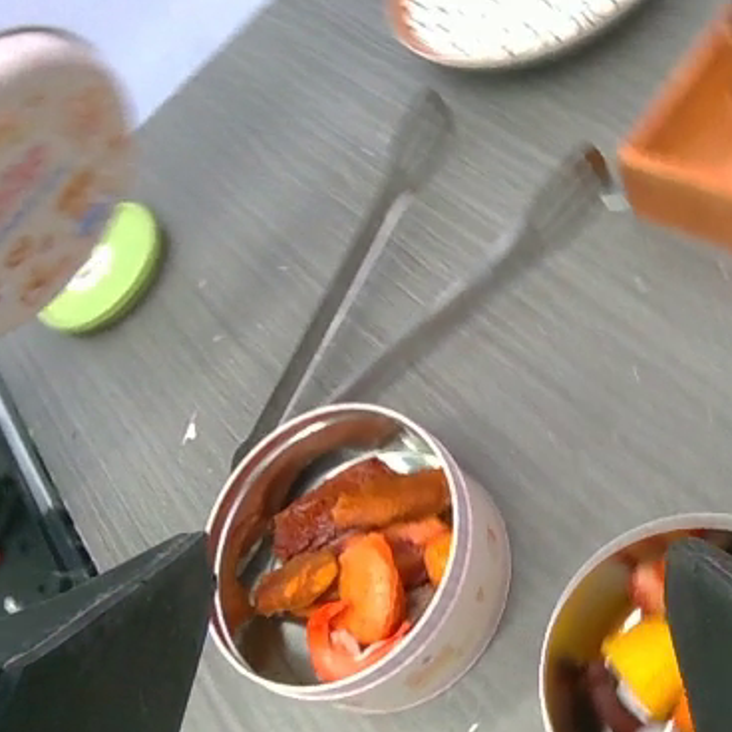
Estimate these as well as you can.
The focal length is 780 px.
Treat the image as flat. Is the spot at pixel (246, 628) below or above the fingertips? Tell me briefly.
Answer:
The spot at pixel (246, 628) appears below the fingertips in the image.
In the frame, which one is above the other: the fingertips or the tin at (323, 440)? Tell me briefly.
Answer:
In the frame, the tin at (323, 440) is above the fingertips.
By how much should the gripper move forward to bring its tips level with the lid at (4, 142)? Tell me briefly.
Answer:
Something like 17.4 cm.
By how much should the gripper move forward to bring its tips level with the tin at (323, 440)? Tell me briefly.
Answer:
Something like 18.8 cm.
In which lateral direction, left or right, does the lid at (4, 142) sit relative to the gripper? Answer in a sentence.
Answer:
Pretty sure it's left.
